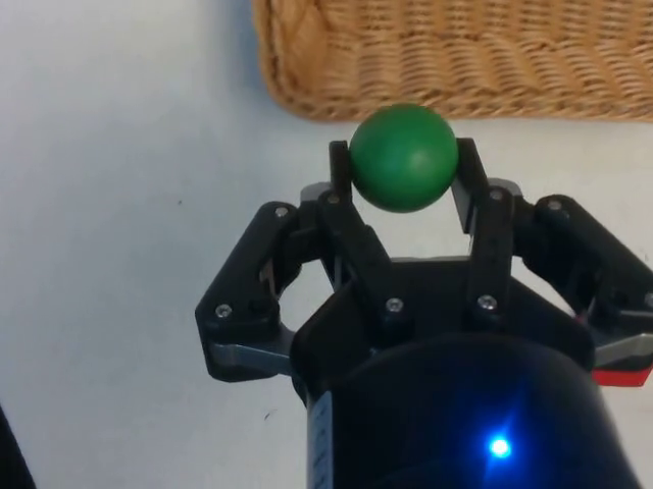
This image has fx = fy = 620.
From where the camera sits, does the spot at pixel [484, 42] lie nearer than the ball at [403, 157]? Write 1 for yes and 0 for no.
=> 0
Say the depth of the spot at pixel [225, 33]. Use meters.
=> The depth is 0.378 m.
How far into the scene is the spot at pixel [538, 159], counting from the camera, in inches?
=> Roughly 17.3 in.
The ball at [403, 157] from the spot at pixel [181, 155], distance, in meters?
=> Just about 0.257 m.
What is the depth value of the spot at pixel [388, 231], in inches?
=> 18.2 in.
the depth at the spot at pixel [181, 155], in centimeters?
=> Looks like 41.9 cm.
